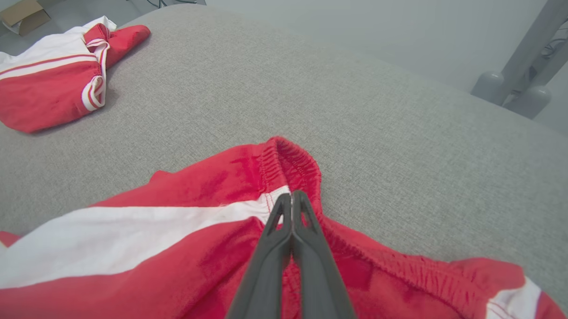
Between the spot at pixel (331, 11) and the spot at pixel (380, 135), the lens is nearest to the spot at pixel (380, 135).
A string stretched from the spot at pixel (302, 129) to the spot at pixel (413, 188) would measure 0.10m.
The distance between the lens and the spot at pixel (355, 279) is 0.11m.
From the viewpoint of this photo, the spot at pixel (302, 129) is 0.20m away.
As for the spot at pixel (408, 138) and the spot at pixel (413, 188), the farther away is the spot at pixel (408, 138).
The camera depth at the spot at pixel (380, 244) is 0.12m.
